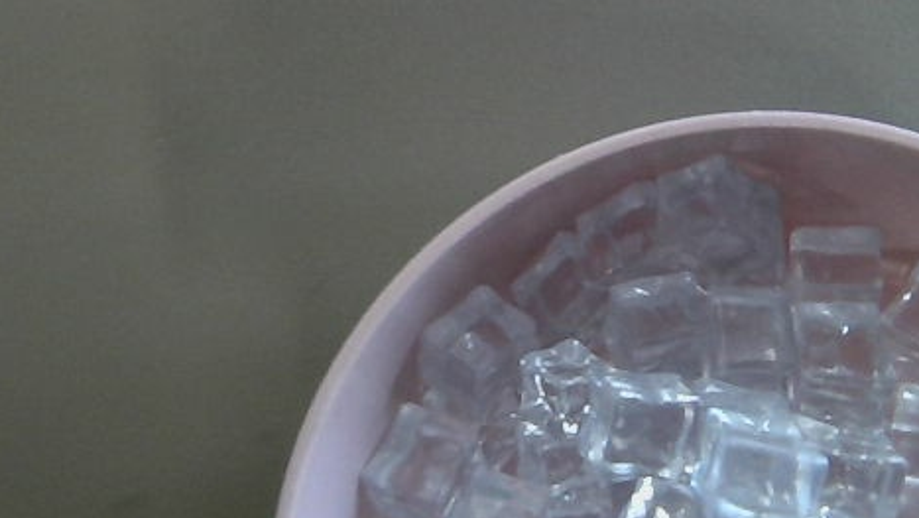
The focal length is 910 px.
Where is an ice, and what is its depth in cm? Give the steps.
Pixel: (414, 469)
Opposite edges: (379, 447), (455, 485)
Size in pixels = √((455 − 379)² + (485 − 447)²) = 85 px
Physical size ≈ 2.2 cm
Depth = focal length × physical size ÷ size in pixels = 910 × 2.2 ÷ 85 = 23.6 cm
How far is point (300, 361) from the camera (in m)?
0.285
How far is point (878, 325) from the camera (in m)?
0.227
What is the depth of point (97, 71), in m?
0.287
